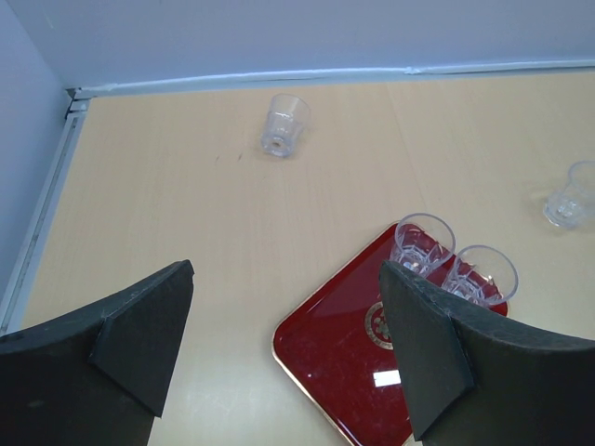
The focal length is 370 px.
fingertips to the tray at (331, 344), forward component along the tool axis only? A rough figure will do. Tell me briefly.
0.07 m.
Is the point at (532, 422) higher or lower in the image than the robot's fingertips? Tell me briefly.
The point at (532, 422) is lower in the image.
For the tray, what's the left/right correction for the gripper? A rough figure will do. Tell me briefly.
Close to 0.04 m to the right.
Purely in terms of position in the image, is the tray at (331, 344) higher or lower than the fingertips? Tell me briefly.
In the image, the tray at (331, 344) appears lower than the fingertips.
